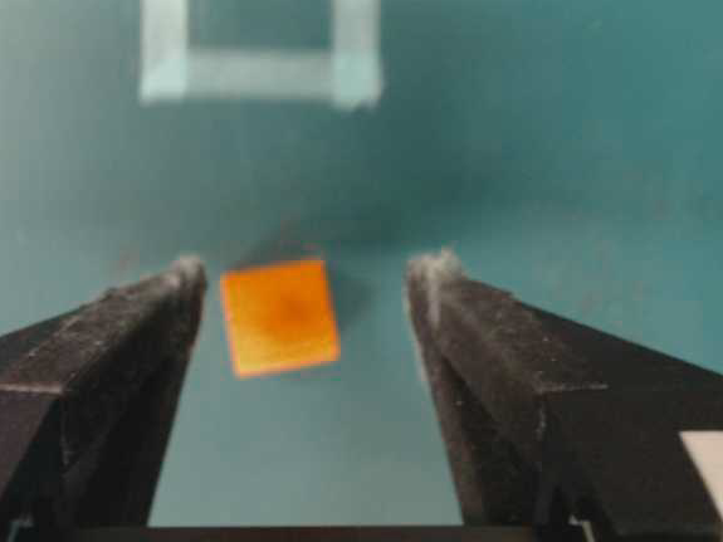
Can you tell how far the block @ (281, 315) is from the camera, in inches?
8.1 in.
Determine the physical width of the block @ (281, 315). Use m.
Maybe 0.027 m.
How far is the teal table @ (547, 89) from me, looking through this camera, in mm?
The teal table @ (547, 89) sits about 238 mm away.
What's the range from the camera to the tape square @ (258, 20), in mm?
234 mm, roughly.
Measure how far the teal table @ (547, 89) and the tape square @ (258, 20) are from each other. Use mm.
About 86 mm apart.
